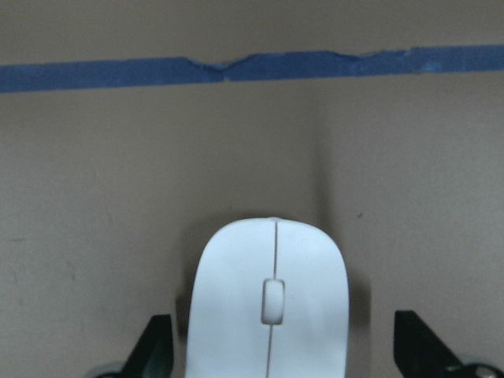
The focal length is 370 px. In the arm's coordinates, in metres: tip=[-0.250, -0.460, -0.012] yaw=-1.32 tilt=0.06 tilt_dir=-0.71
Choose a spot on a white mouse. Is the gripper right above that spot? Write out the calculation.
White mouse: pixel (268, 308)
Spot straight below the gripper: (280, 320)
Offset right in the image ~ -0.007 m
Offset up in the image ~ 0.017 m
Image right, in the arm's axes = (cos(yaw), sin(yaw)) = (cos(-1.32), sin(-1.32)) = (0.248, -0.969)
Image up, in the arm's axes = (-sin(yaw), cos(yaw)) = (0.969, 0.248)
Move = offset right * image right + offset up * image up = -0.007 * (0.248, -0.969) + 0.017 * (0.969, 0.248) = (0.015, 0.011) m
New position = tip + move = (-0.250, -0.460) + (0.015, 0.011) = (-0.235, -0.449) m
Length of the move = sqrt(0.015**2 + 0.011**2) = 0.019 m
Lined up (within 0.02 m)? 0.019 < 0.02, so yes
